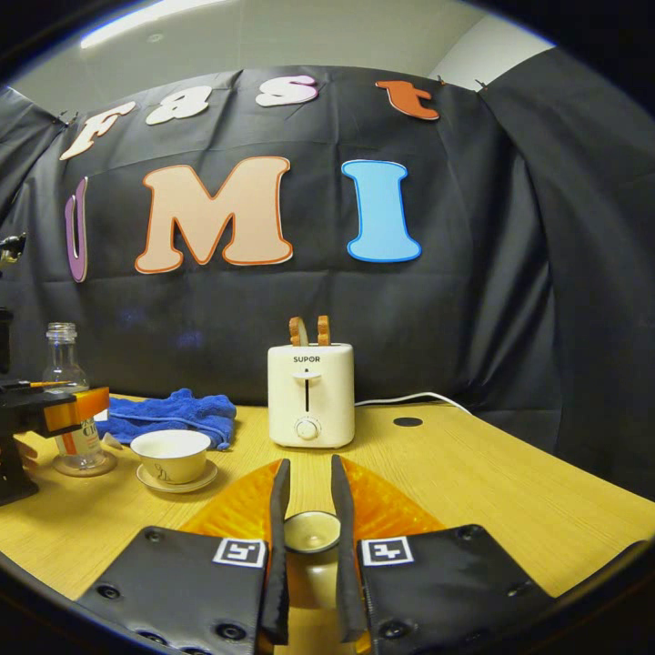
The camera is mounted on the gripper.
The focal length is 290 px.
- In the real world, how wide is the white toaster at (310, 369)?
(A) 4.9 inches
(B) 6.9 inches
(C) 9.8 inches
- (A)
